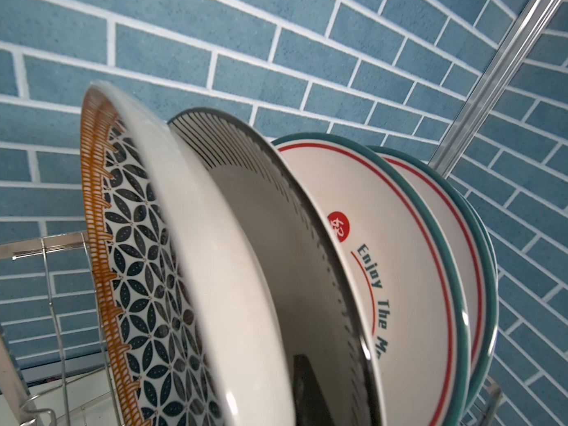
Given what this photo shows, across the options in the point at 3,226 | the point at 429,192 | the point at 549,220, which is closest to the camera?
the point at 429,192

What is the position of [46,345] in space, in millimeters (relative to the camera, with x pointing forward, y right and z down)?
(406, -363, 187)

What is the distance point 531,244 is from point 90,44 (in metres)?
0.661

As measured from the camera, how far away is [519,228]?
0.493 m

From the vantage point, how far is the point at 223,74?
301mm

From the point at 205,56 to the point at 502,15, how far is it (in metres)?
0.473

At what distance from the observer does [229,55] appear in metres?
0.293

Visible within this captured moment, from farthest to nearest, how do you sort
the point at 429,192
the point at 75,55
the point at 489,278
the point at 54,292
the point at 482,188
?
the point at 482,188
the point at 54,292
the point at 75,55
the point at 429,192
the point at 489,278

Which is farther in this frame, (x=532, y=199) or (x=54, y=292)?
(x=532, y=199)

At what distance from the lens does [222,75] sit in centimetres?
30.1

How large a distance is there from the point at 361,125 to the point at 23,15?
0.403m

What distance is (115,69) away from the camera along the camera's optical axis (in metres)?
0.253

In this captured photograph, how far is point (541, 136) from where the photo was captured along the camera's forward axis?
0.467 m

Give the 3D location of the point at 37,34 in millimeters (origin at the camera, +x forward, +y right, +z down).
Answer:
(216, -203, -137)

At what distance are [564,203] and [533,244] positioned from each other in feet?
0.240

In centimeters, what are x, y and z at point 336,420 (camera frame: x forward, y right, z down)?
(8.1, 1.5, 5.6)

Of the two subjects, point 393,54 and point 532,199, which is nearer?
point 393,54

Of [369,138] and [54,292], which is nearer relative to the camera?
[54,292]

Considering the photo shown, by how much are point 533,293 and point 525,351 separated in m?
0.096

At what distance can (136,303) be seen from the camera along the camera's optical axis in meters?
0.201

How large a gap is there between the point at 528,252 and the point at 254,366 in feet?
1.949

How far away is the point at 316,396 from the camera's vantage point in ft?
0.246

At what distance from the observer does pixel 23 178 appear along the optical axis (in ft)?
0.876
